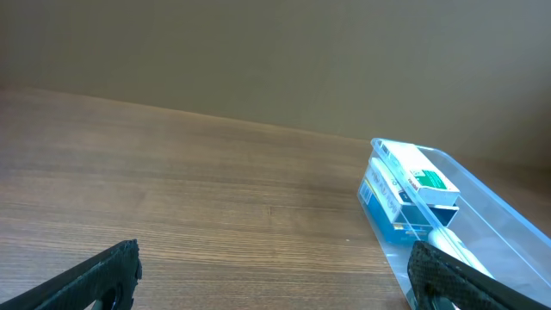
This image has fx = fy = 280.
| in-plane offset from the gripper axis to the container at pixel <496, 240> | Right by 26.5 cm / down by 16.6 cm. |
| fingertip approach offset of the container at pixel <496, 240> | 18.4 cm. |
